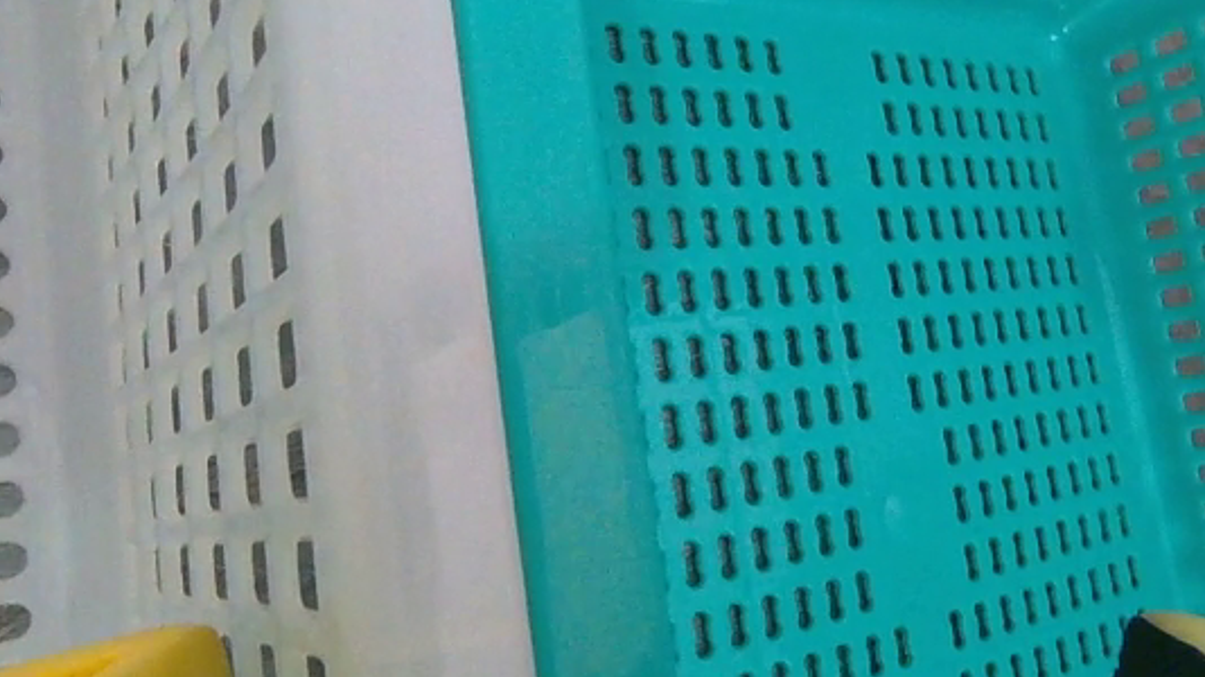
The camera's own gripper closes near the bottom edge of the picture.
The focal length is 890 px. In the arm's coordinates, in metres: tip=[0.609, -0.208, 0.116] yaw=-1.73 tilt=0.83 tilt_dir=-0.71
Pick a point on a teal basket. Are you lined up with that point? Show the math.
Teal basket: pixel (858, 350)
Going straight down, the gripper lands at: (452, 607)
Offset right in the picture ≈ 0.099 m
Offset up in the picture ≈ 0.058 m
Picture right, in the arm's axes = (cos(yaw), sin(yaw)) = (cos(-1.73), sin(-1.73)) = (-0.159, -0.987)
Picture up, in the arm's axes = (-sin(yaw), cos(yaw)) = (0.987, -0.159)
Move = offset right * picture right + offset up * picture up = 0.099 * (-0.159, -0.987) + 0.058 * (0.987, -0.159) = (0.042, -0.107) m
Target = tip + move = (0.609, -0.208) + (0.042, -0.107) = (0.651, -0.315) m
Distance to move = sqrt(0.042^2 + (-0.107)^2) = 0.115 m
Lined up (within 0.02 m)? 0.115 >= 0.02, so no
